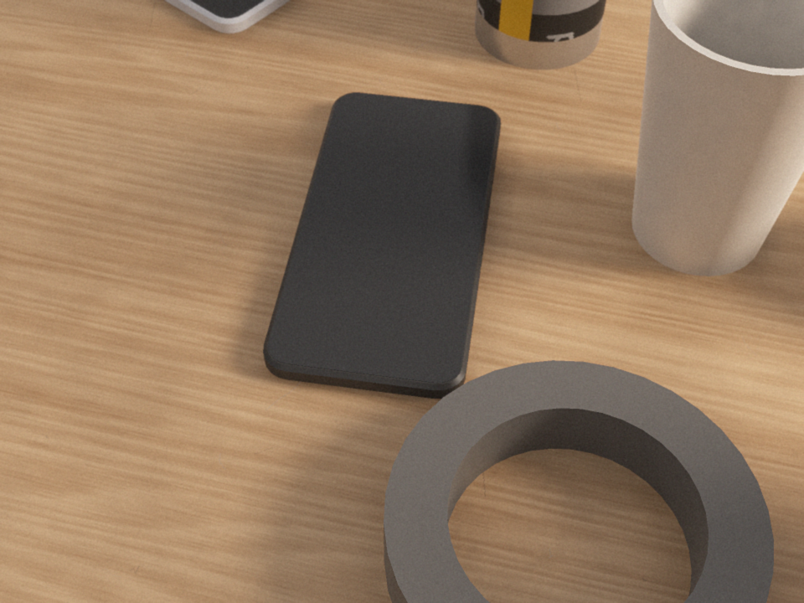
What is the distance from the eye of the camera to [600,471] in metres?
0.364

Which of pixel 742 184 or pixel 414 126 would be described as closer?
pixel 742 184

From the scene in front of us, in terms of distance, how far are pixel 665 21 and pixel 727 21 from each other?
0.193 ft

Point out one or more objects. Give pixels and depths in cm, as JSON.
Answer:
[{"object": "phone", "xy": [389, 248], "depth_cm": 41.4}]

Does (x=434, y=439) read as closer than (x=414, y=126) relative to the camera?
Yes

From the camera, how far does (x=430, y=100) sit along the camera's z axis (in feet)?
1.534

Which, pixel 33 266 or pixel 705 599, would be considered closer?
pixel 705 599

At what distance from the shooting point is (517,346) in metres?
0.396

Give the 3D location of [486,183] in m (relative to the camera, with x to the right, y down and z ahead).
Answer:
(0.033, -0.046, 0.436)

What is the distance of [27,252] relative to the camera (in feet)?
1.386

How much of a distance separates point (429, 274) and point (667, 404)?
101 mm

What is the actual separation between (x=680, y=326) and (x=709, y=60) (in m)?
0.105

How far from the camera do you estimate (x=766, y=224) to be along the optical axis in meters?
0.400

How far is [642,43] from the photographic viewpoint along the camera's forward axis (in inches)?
19.90

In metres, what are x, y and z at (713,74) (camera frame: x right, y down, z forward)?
(0.095, -0.069, 0.340)

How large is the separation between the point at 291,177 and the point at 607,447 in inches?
6.72

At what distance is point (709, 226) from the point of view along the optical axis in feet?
1.291

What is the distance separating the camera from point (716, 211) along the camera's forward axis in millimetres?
386
